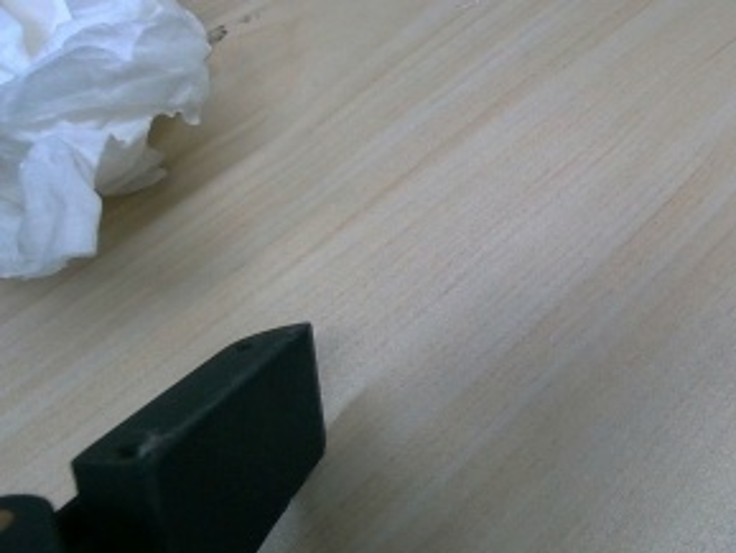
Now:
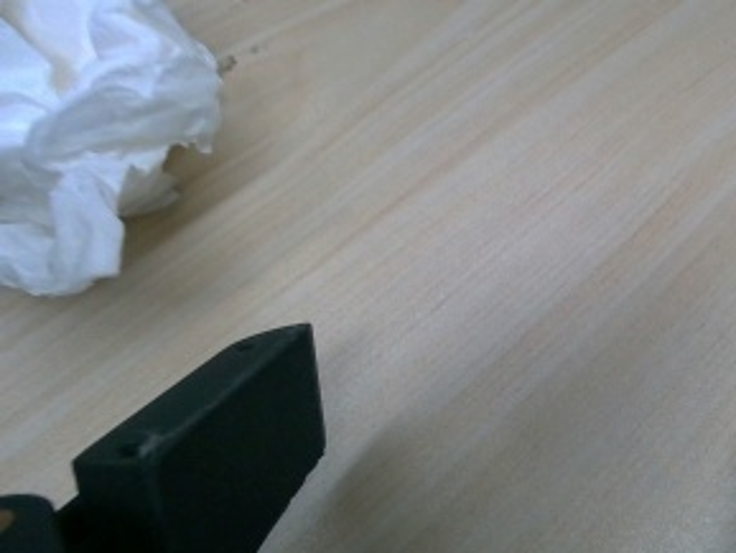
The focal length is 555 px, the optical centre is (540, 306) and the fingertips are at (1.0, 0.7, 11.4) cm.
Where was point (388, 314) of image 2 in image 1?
[393, 298]
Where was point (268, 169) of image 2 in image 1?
[263, 144]
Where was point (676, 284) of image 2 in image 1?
[702, 265]
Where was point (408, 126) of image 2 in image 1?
[413, 98]
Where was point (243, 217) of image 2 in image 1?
[236, 196]
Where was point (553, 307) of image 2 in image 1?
[572, 290]
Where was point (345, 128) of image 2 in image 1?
[344, 101]
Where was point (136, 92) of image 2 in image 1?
[113, 54]
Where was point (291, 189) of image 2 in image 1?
[288, 166]
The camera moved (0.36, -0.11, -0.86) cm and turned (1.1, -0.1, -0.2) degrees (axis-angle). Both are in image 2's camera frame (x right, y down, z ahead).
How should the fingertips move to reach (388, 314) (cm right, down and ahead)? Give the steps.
In image 1: (393, 298)
Lens distortion: small
With the camera's turn undone = (393, 298) rotated by (-1.1, 0.1, 0.2) degrees = (394, 308)
Parallax in x = 394 - 388 = 6 px, too small to triangulate
Depth by eye: about 12.2 cm
Right of the camera = (x - centre x) * depth / focal length = (388 - 540) * 12.2 / 555 = -3.3 cm
Down from the camera = (y - centre y) * depth / focal length = (314 - 306) * 12.2 / 555 = 0.2 cm
From the fingertips = (right, down, depth) - fingertips = (-3.3, 0.2, 12.2) - (1.0, 0.7, 11.4) = (-4.3, -0.5, 0.8) cm
Between the fingers? maybe
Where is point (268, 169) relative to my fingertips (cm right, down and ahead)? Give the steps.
In image 1: (263, 144)
Lens distortion: small
With the camera's turn undone = (263, 144) rotated by (-1.1, 0.1, 0.2) degrees = (266, 155)
Parallax in y = 155 - 169 = -14 px
Pixels from centre = 155 - 306 = -151 px
Depth = (focal length * move down - pixels from centre * move ahead) / parallax = (555 * (-0.11) - (-151) * (-0.86)) / (-14) = (-61.05 - 129.86) / (-14) = -190.91 / (-14) = 13.6 cm
Right of the camera = (x - centre x) * depth / focal length = (268 - 540) * 13.6 / 555 = -6.7 cm
Down from the camera = (y - centre y) * depth / focal length = (169 - 306) * 13.6 / 555 = -3.4 cm
From the fingertips = (right, down, depth) - fingertips = (-6.7, -3.4, 13.6) - (1.0, 0.7, 11.4) = (-7.7, -4.1, 2.2) cm
Between the fingers? no
